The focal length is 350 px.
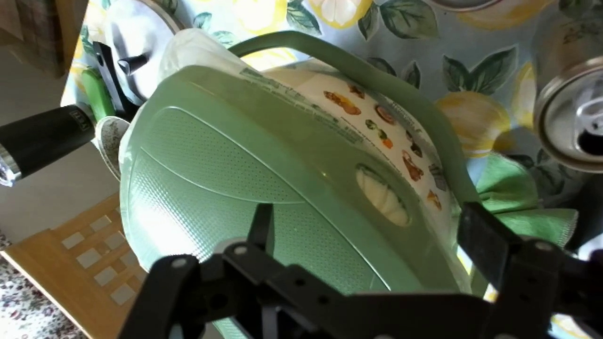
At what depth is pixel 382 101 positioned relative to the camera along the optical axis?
0.280 meters

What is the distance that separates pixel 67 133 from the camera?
2.080 ft

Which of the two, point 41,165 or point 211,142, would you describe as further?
point 41,165

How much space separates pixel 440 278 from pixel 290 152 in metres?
0.115

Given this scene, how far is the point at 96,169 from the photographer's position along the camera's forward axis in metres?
1.508

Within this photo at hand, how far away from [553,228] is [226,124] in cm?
29.1

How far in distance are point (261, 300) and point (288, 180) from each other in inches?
3.77

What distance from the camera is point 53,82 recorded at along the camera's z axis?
1517 millimetres

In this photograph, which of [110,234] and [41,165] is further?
[110,234]

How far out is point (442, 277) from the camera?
204 mm

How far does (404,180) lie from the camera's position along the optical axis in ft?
0.714

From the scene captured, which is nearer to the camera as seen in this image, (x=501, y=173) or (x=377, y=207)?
(x=377, y=207)

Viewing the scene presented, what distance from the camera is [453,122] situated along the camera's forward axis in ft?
1.124

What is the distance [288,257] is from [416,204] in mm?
85

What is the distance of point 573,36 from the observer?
0.194m

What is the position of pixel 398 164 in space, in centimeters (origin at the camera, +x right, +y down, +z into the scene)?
(6.5, -0.5, 23.8)

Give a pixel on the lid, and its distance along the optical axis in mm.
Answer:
(212, 183), 206 mm

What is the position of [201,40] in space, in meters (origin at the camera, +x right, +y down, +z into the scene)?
(-0.064, -0.083, 0.218)
